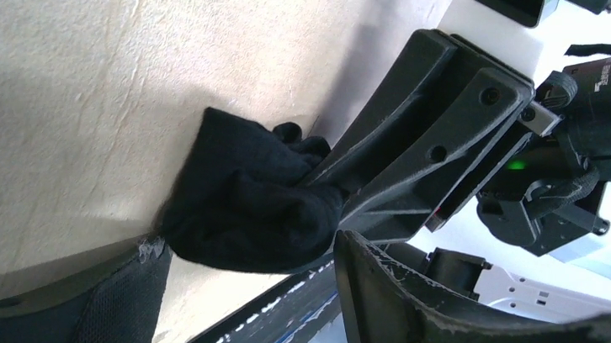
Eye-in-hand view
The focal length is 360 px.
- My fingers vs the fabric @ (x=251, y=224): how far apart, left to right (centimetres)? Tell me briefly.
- 0.3 cm to the left, more or less.
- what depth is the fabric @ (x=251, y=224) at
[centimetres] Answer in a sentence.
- It's roughly 14.8 cm from the lens.
